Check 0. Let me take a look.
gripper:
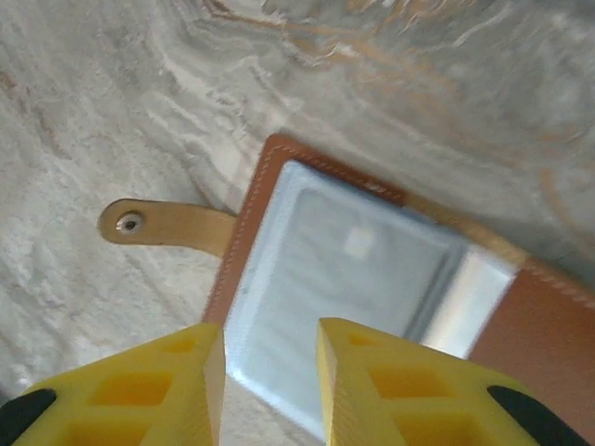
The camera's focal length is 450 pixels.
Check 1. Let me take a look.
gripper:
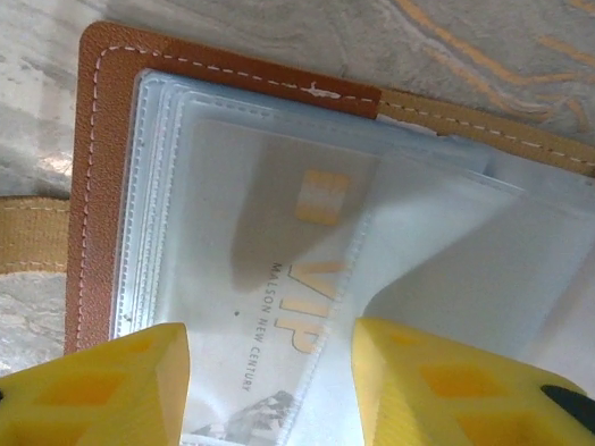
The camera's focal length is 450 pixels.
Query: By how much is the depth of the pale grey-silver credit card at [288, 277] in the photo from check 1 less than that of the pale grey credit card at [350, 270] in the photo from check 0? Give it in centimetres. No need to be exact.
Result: 7 centimeters.
